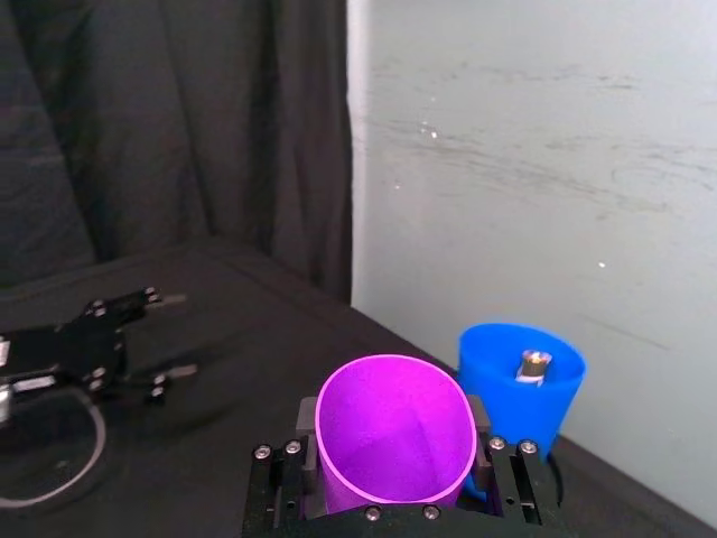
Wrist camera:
> Nearer to camera: the surface at (x=611, y=101), or the surface at (x=415, y=312)?
surface at (x=611, y=101)
> Estimate depth: the surface at (x=481, y=335). Answer in m. Number only.
0.248
> Is the surface at (x=254, y=211) nearer the camera than the surface at (x=616, y=458) is?
no
